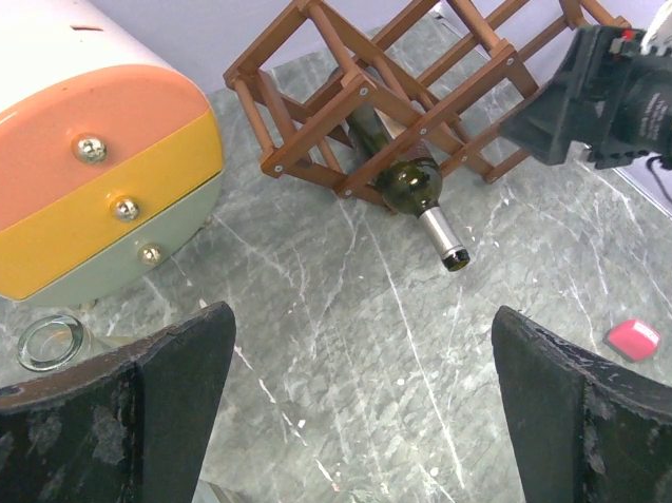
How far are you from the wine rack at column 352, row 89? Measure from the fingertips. 27 cm
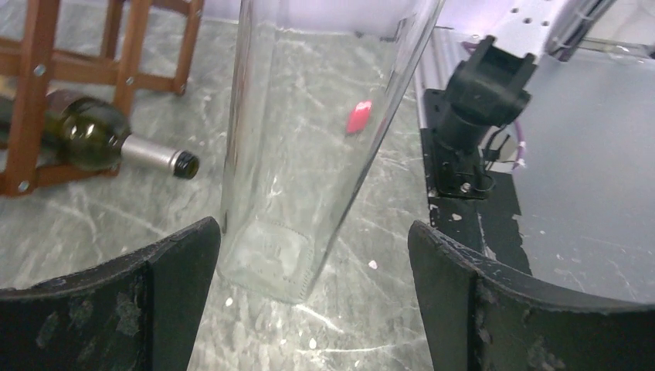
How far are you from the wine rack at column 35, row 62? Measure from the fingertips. 29 cm
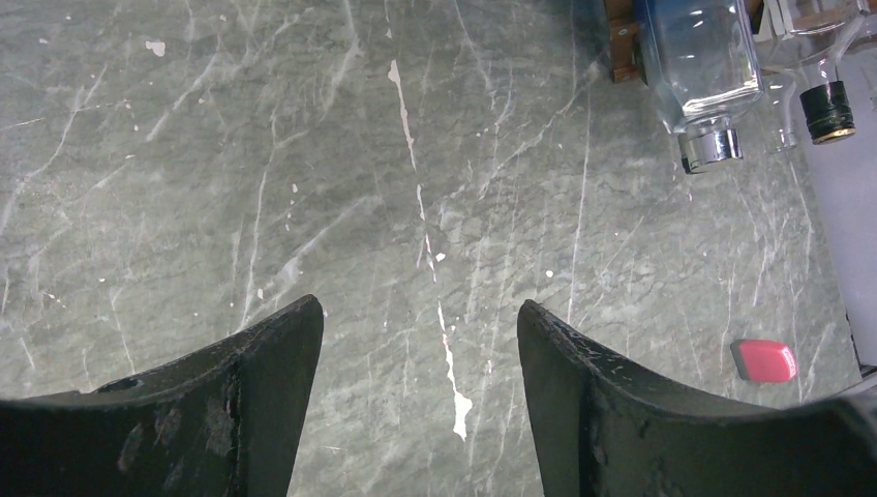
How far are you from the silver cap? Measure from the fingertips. 27 cm
